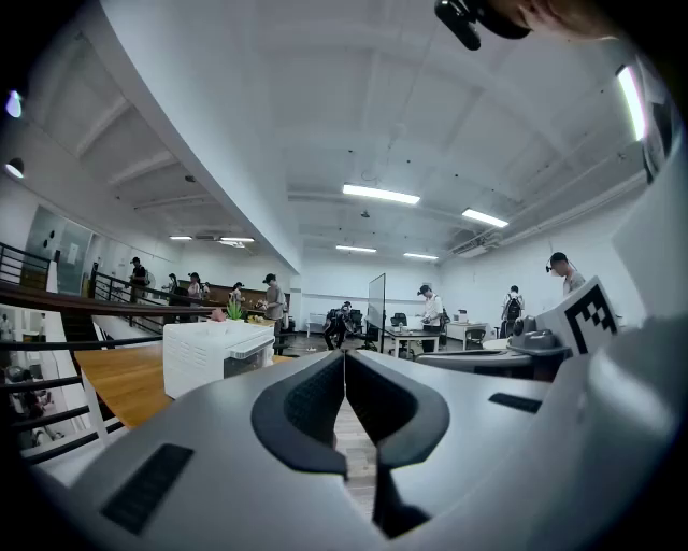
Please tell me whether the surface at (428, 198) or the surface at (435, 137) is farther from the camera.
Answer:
surface at (428, 198)
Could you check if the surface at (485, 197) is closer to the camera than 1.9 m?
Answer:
no
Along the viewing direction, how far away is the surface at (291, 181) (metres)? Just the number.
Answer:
3.11
